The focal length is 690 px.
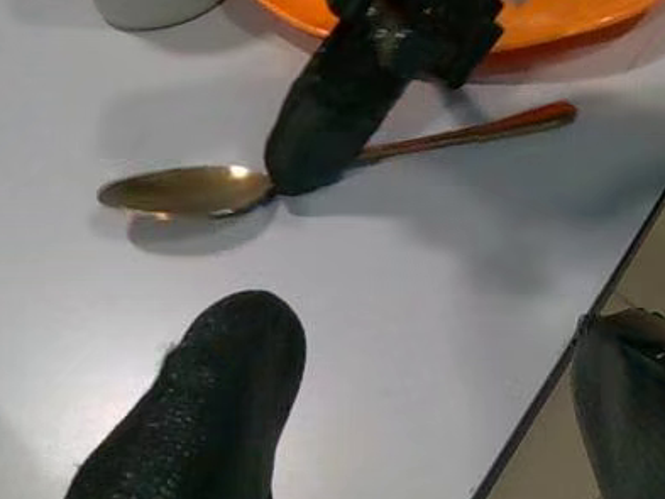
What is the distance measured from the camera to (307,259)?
0.263 metres

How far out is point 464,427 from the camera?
0.699ft

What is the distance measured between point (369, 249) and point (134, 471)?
203mm

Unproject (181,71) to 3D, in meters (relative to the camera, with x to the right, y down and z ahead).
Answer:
(-0.073, -0.086, 0.346)

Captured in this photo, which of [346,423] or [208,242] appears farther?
[208,242]

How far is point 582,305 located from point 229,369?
18.6cm

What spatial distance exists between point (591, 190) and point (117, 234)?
0.618ft

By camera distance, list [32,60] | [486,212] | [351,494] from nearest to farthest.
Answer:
[351,494]
[486,212]
[32,60]

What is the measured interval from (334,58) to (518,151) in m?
0.091

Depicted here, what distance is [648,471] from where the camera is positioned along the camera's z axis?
7.4 centimetres

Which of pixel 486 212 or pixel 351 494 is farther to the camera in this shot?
pixel 486 212

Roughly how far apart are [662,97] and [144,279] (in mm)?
228

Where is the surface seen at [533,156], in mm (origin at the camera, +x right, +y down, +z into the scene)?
(82, -38, 280)

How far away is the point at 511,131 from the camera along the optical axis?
0.288m

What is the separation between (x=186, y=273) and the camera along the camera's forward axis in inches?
10.51

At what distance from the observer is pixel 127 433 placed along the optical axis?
6.8 centimetres

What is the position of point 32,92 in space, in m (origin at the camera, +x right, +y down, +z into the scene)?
(-0.147, -0.077, 0.354)

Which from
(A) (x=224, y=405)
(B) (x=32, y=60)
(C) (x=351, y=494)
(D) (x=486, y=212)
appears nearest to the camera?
(A) (x=224, y=405)

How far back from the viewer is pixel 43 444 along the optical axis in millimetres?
231

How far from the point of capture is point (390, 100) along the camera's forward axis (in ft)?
0.822

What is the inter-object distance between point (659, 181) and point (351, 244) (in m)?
0.122

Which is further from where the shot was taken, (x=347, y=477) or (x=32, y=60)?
(x=32, y=60)

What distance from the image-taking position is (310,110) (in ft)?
0.831
